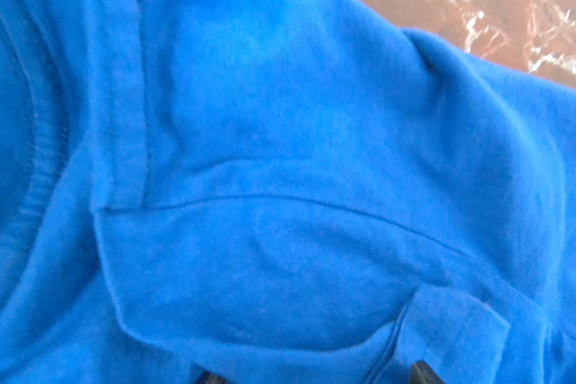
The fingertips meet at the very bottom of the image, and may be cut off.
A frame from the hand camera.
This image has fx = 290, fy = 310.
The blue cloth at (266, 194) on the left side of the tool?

yes

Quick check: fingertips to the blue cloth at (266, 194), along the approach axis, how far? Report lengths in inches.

The blue cloth at (266, 194): 1.2 inches.

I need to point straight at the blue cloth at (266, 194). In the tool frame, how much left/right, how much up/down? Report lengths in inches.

Move 0.6 inches to the left and 2.0 inches up.

